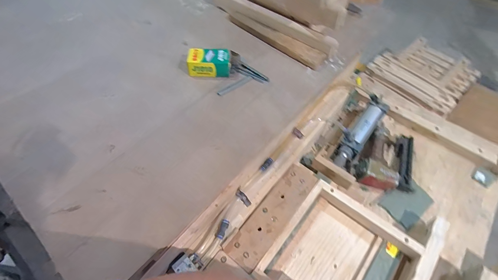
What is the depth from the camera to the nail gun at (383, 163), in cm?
75.2
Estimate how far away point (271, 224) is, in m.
0.609
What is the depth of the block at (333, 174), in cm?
69.0
